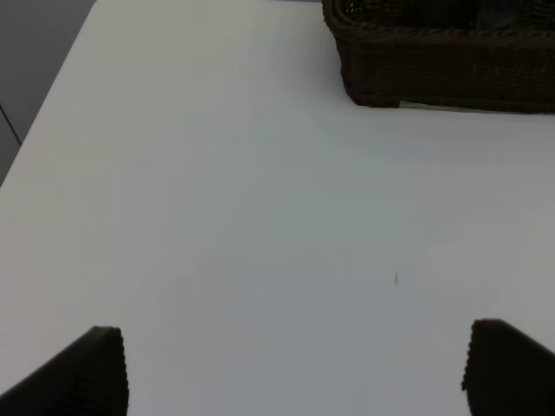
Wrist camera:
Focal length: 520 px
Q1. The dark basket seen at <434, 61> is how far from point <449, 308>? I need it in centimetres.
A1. I'd say 21.7 centimetres.

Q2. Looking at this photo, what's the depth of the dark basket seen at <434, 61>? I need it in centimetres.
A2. It's roughly 46.8 centimetres from the lens.

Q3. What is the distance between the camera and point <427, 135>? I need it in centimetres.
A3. That's 50.2 centimetres.

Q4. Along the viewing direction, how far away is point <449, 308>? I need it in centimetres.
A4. Roughly 39.9 centimetres.

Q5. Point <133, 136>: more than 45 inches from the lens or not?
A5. No

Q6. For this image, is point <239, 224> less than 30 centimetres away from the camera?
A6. No

